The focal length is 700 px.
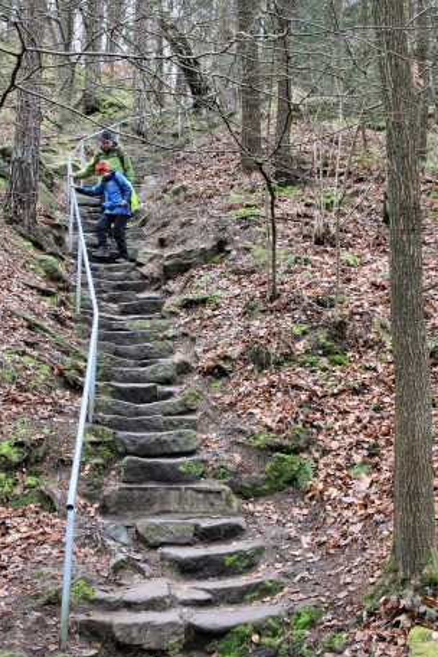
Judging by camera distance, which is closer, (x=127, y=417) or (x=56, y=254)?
(x=127, y=417)

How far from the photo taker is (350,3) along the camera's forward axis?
81.5ft

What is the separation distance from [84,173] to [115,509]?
25.9 feet

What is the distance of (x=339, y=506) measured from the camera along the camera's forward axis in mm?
6772

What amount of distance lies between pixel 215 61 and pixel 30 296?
4.81 m

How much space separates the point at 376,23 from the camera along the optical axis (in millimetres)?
5310

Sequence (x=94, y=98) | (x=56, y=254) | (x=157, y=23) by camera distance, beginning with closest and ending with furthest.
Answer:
1. (x=157, y=23)
2. (x=56, y=254)
3. (x=94, y=98)

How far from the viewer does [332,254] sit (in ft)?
36.4

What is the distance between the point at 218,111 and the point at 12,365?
14.9ft

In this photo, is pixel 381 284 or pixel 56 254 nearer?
pixel 381 284

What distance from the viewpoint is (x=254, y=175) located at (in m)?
14.6

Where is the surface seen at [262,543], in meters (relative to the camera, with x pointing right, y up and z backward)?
(0.42, -2.06, -6.70)

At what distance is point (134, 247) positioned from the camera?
13.8m

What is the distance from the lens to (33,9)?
5276 millimetres

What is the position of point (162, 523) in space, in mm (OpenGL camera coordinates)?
(-550, -1886, -6742)

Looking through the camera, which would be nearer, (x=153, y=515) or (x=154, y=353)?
(x=153, y=515)

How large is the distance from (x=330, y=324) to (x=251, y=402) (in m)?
1.57

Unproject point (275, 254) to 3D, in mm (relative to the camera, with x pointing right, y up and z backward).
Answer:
(837, 1092, -10355)

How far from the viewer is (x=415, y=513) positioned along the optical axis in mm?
5026

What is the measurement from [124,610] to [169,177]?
13061 mm

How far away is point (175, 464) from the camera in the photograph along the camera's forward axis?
24.9 feet

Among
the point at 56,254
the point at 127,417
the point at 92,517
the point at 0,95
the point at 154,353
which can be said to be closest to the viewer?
the point at 0,95

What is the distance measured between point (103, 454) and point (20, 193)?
6.12 metres
